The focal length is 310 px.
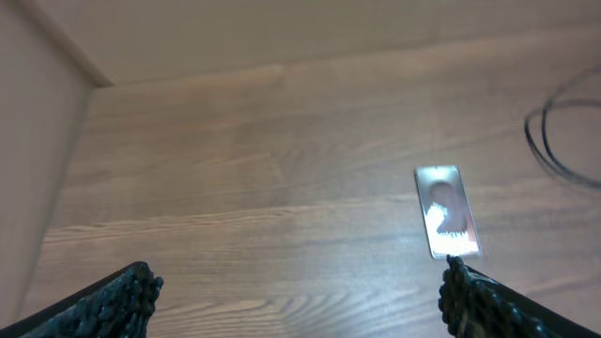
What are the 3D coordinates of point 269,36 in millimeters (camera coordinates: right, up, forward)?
(-71, 305, 695)

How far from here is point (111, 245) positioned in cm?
59.3

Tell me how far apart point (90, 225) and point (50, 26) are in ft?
1.434

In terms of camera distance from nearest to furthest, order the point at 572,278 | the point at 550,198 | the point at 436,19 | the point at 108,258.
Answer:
the point at 572,278 < the point at 550,198 < the point at 108,258 < the point at 436,19

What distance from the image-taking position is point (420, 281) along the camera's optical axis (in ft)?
1.630

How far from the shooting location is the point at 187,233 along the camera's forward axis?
0.585 metres

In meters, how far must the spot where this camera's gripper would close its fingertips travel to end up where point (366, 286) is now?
0.451

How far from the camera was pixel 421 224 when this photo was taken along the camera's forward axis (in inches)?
21.19

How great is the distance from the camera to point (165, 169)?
25.89 inches

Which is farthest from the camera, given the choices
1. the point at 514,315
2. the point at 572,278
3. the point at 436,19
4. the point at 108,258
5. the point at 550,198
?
the point at 436,19

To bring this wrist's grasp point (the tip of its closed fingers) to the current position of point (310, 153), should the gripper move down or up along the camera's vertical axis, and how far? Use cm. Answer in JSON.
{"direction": "up", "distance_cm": 6.7}

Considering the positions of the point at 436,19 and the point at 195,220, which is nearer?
the point at 195,220

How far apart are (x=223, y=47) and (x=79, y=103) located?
39.7 centimetres

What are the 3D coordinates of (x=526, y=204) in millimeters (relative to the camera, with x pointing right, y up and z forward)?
(396, -61, 531)

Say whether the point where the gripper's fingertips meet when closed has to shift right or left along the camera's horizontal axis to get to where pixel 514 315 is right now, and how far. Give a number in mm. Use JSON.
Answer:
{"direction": "right", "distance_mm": 47}

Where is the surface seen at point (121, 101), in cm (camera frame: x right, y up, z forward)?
(-45.4, 17.1, 76.6)

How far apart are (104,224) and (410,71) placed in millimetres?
737

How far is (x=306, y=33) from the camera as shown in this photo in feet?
2.272

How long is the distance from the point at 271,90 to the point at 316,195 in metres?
0.290

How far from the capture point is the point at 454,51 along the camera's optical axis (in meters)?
0.709

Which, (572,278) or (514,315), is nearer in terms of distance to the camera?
(514,315)

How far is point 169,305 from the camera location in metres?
0.529

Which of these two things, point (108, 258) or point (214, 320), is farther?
point (108, 258)

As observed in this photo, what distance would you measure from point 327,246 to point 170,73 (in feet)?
1.932

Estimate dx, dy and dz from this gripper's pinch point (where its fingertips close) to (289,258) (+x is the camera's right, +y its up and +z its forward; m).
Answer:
(-0.020, -0.124, 0.445)

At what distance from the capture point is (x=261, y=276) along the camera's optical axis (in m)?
0.532

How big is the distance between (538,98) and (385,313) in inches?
21.16
